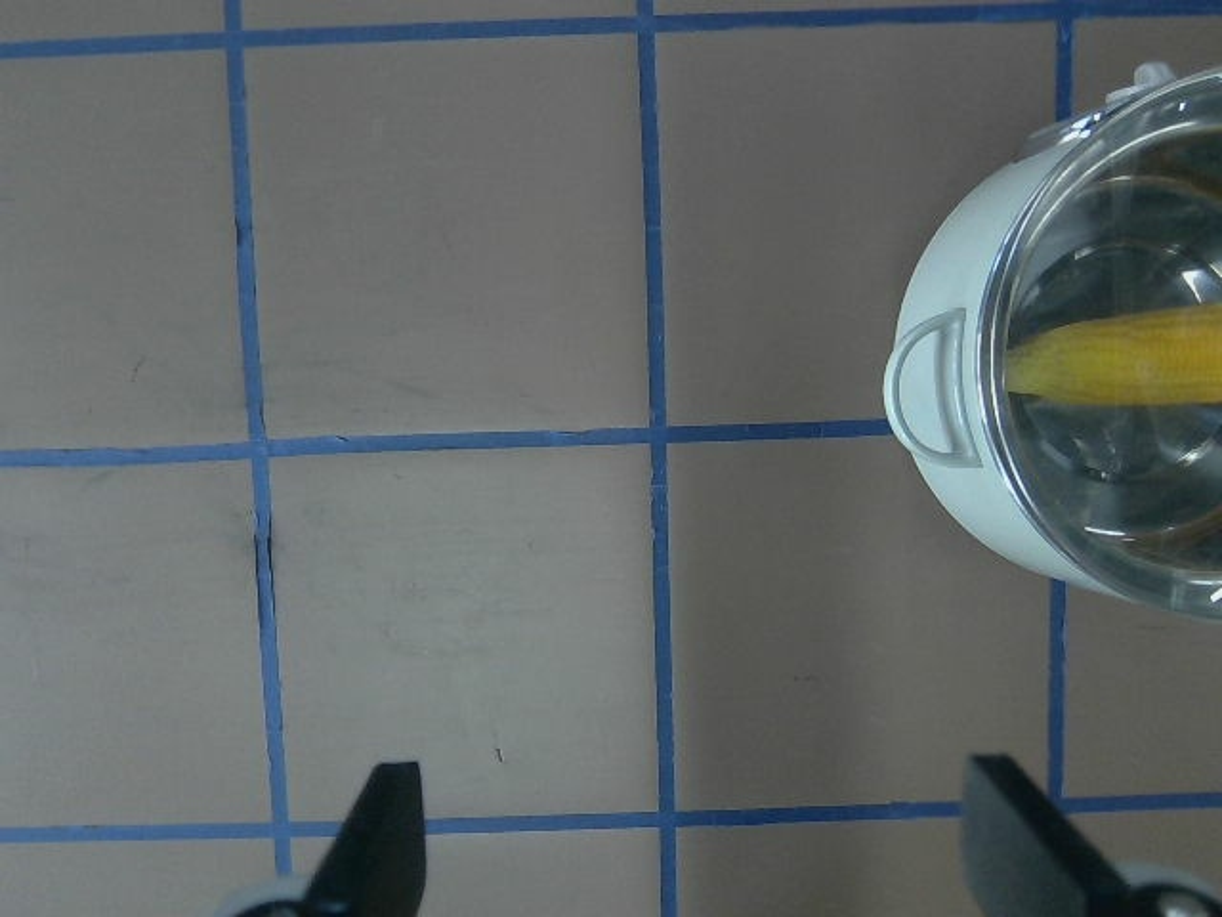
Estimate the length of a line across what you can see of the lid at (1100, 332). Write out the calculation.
Real span ≈ 20.7 cm
Opposite edges: (1100, 119), (1100, 581)
Apparent span = 581 - 119 = 462 px
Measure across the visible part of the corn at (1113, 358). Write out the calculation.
Real span ≈ 4.4 cm
Opposite edges: (1111, 317), (1116, 405)
Apparent span = √((1116 - 1111)² + (405 - 317)²) = 88 px
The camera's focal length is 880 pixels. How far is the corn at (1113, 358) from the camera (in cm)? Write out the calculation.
Distance from the camera = focal length × real span / apparent span = 880 × 4.4 / 88 = 44.0 cm
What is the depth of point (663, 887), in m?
0.549
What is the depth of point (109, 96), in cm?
51.6
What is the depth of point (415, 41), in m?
0.514
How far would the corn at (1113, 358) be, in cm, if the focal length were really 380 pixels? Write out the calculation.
Distance from the camera = focal length × real span / apparent span = 380 × 4.4 / 88 = 19.0 cm
